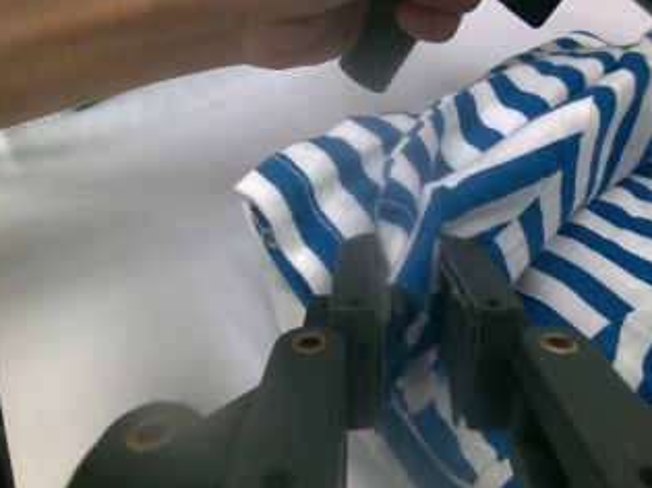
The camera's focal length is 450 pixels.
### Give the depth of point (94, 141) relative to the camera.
Around 0.267 metres.

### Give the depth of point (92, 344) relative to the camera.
Around 0.181 metres.

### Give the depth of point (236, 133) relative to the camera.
Around 0.246 metres.

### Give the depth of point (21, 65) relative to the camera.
Around 0.156 metres.

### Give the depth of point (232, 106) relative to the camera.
Around 0.263 metres.

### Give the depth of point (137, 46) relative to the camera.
Around 0.159 metres.

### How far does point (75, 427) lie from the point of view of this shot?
Around 0.161 metres.

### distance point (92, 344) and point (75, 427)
Around 0.031 metres.

